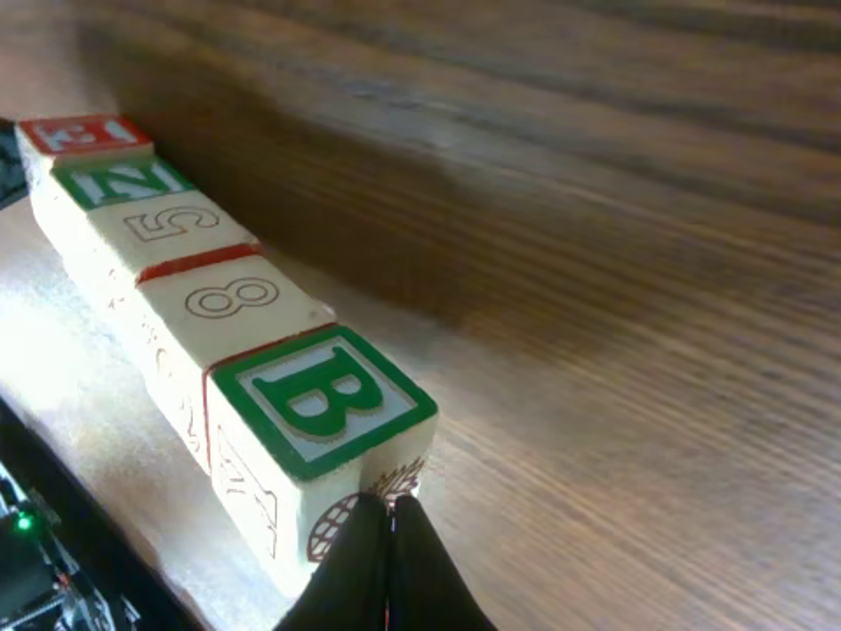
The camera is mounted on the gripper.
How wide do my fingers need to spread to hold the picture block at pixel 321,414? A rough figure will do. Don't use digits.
Four centimetres
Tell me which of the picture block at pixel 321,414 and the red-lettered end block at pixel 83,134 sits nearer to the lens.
The picture block
